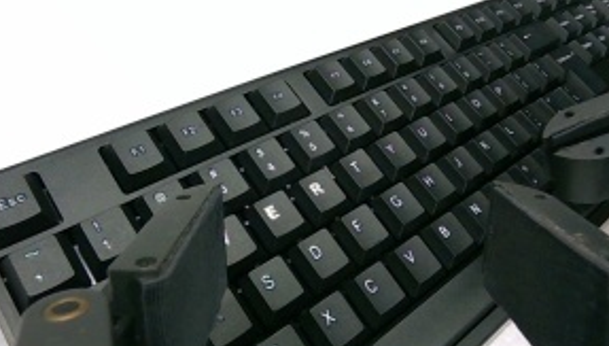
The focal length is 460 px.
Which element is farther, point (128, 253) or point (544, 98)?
point (544, 98)

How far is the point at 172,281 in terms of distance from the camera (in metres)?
0.07

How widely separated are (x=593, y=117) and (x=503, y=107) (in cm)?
6.5

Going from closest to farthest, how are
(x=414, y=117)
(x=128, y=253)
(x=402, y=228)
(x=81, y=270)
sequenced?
1. (x=128, y=253)
2. (x=81, y=270)
3. (x=402, y=228)
4. (x=414, y=117)

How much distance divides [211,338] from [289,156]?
7.0cm

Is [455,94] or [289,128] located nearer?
[289,128]

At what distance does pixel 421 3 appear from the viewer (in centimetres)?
27.9

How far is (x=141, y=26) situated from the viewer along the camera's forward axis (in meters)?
0.21

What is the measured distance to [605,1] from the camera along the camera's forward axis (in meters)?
0.30

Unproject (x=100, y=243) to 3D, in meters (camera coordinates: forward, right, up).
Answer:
(0.133, -0.058, -0.020)

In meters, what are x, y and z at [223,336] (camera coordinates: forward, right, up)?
(0.128, -0.022, -0.045)

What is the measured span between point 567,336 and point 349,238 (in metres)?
0.09

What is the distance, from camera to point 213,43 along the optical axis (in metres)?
0.22

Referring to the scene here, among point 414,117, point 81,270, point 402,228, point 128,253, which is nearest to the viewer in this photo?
point 128,253

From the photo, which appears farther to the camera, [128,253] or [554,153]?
[554,153]

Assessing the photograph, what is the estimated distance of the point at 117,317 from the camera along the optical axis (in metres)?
0.07

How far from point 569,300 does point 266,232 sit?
0.308 ft

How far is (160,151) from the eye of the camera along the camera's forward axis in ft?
0.51

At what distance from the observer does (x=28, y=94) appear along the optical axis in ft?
0.58

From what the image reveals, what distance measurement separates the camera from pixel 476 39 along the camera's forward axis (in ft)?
0.77

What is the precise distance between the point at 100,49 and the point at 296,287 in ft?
0.44

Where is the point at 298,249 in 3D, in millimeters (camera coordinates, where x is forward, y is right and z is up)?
(148, -2, -25)

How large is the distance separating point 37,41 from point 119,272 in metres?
0.16
